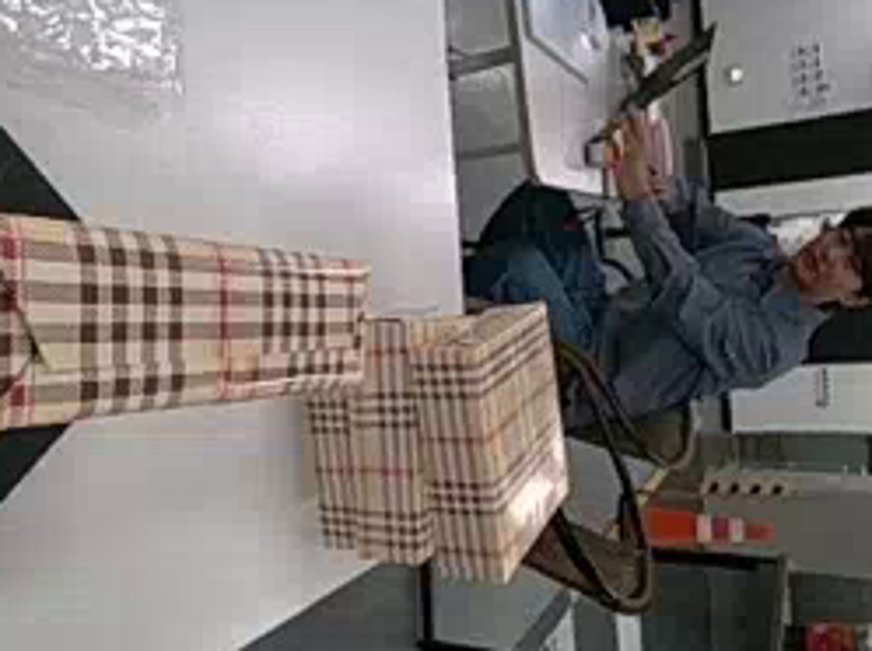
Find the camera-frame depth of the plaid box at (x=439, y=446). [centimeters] around 31.9 cm
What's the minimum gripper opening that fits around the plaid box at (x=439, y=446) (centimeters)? around 12.6 cm
